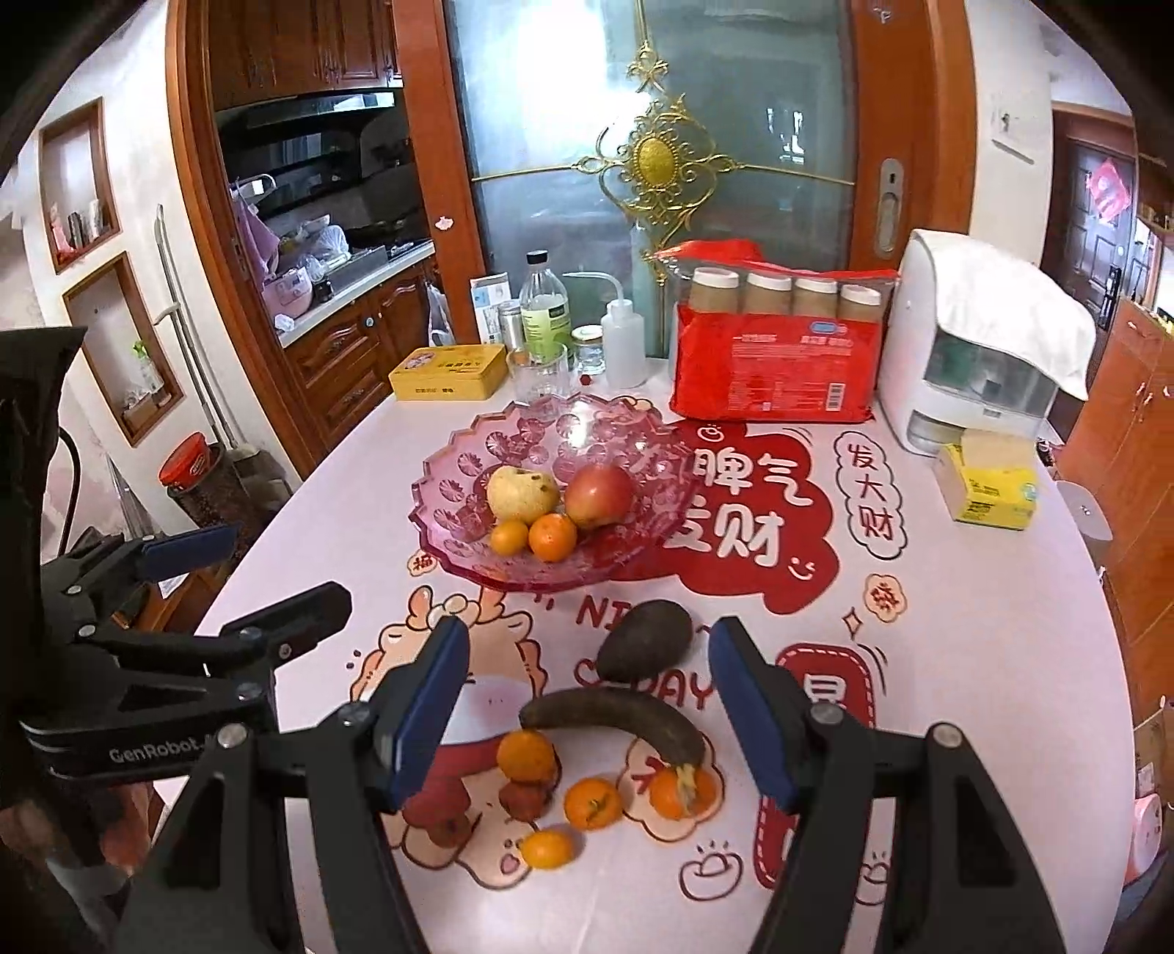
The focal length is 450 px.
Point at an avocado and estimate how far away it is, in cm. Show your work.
Pixel: (646, 639)
Endpoints: (596, 672), (689, 615)
Span in the image = √((689 − 596)² + (672 − 615)²) = 109 px
Actual span ≈ 8.3 cm
Depth = focal length × actual span / span in the image = 450 × 8.3 / 109 = 34.3 cm
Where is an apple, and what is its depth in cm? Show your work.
Pixel: (599, 496)
Endpoints: (564, 503), (634, 487)
Span in the image = √((634 − 564)² + (503 − 487)²) = 72 px
Actual span ≈ 6.8 cm
Depth = focal length × actual span / span in the image = 450 × 6.8 / 72 = 42.5 cm
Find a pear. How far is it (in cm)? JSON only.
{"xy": [519, 490], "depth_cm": 42.3}
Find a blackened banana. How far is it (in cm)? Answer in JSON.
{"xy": [617, 723], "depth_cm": 29.3}
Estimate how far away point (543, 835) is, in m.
0.236
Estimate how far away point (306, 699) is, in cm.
33.5
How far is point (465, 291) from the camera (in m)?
0.716
